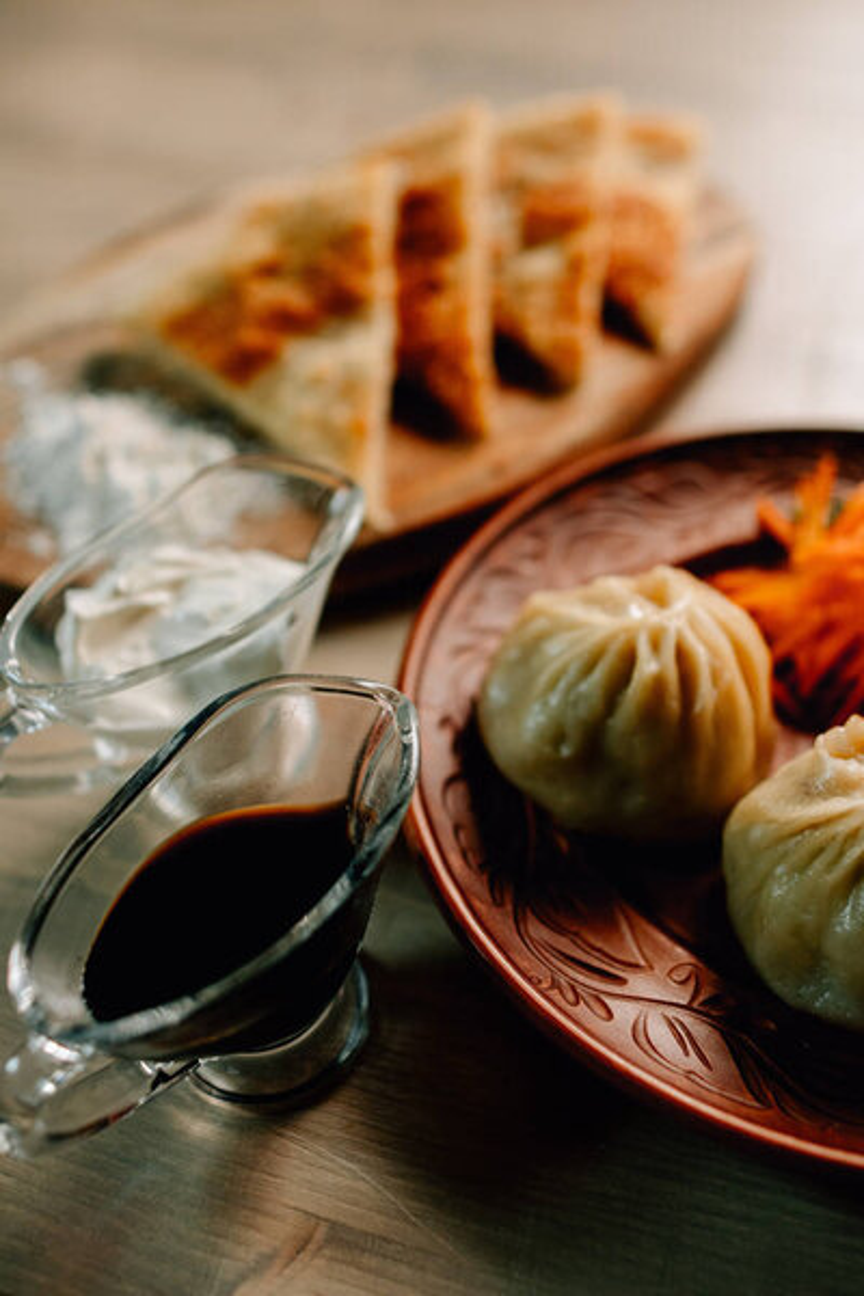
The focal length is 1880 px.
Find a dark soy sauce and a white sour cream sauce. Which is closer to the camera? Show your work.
Dark soy sauce: at (227, 919), depth ~ 38.8 cm
White sour cream sauce: at (165, 605), depth ~ 46.5 cm
Compare the depths: 38.8 < 46.5
Closer to the camera: dark soy sauce
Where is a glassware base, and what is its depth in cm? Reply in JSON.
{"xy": [297, 1055], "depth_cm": 41.1}
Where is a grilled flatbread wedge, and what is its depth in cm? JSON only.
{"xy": [299, 318], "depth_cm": 57.4}
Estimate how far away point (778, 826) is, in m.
0.409
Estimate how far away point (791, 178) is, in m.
0.703
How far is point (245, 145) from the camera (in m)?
0.753
